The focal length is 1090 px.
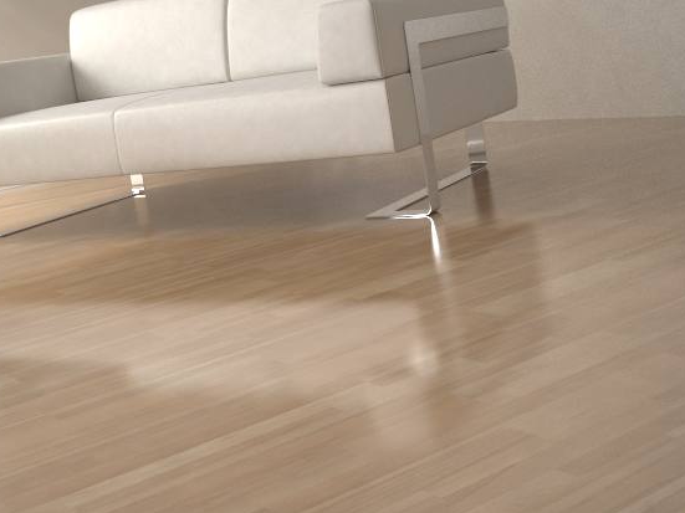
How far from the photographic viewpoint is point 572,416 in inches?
53.6

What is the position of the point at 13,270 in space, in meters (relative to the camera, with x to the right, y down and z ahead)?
(-0.89, 0.04, 2.95)

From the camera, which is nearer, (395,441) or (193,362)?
(395,441)

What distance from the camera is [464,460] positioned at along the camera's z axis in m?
1.28

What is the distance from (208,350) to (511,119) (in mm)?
3186

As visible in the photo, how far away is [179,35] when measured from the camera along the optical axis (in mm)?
3654

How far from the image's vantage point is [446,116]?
293 cm

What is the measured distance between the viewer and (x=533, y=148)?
12.5ft

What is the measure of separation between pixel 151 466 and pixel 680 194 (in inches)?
65.1

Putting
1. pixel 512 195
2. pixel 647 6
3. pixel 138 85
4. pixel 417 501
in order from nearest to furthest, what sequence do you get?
pixel 417 501 → pixel 512 195 → pixel 138 85 → pixel 647 6

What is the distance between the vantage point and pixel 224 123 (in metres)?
2.89

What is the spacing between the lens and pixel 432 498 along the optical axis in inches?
47.0

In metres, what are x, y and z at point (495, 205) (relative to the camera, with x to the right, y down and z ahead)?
(0.39, -0.13, 2.83)

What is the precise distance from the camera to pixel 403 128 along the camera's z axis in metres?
2.71

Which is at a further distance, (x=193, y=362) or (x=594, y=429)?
(x=193, y=362)

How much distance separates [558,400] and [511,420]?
0.27 ft

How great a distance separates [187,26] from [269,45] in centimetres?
35

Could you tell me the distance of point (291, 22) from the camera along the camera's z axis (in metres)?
3.43

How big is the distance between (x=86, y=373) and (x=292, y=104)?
1.13 metres

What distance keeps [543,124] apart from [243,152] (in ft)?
6.39

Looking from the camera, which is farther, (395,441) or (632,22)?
(632,22)

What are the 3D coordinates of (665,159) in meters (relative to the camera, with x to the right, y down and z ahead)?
(0.93, -0.28, 3.15)

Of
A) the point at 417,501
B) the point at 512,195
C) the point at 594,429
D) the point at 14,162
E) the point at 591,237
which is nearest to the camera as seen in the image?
the point at 417,501
